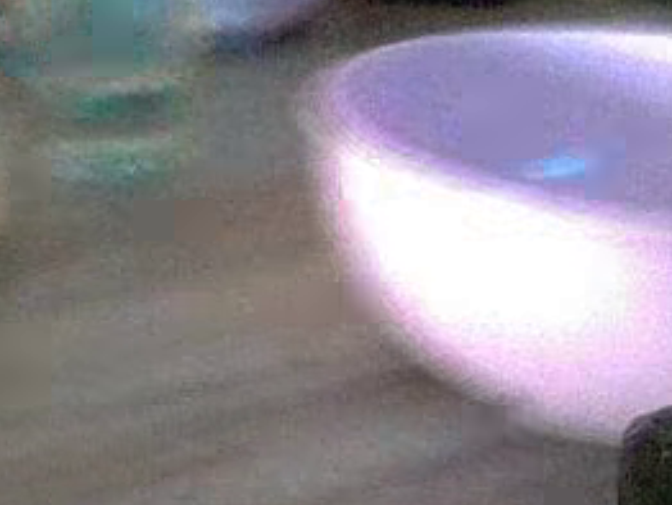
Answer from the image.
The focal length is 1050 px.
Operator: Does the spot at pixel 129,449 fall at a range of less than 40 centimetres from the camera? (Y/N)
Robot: Y.
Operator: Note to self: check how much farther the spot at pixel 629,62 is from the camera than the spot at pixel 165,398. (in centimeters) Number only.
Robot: 6.3
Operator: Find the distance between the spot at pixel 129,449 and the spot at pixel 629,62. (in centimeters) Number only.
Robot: 16.6
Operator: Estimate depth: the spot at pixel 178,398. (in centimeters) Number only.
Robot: 22.2
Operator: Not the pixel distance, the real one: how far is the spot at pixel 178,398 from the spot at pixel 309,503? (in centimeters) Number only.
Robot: 4.4
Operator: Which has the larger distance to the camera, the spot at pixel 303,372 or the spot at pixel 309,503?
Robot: spot at pixel 303,372
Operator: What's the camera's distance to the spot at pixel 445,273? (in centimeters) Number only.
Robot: 21.1
